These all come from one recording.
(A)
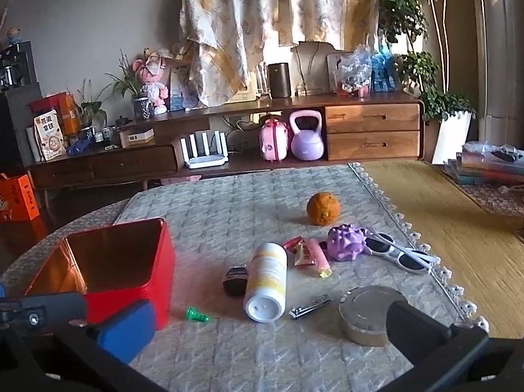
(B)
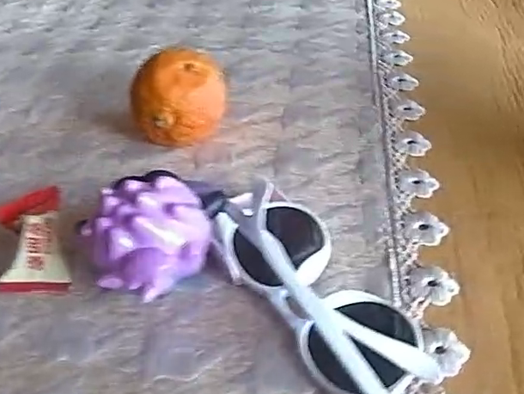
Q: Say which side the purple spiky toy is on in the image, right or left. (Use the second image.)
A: Left.
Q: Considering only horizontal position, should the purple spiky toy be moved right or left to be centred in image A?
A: Left.
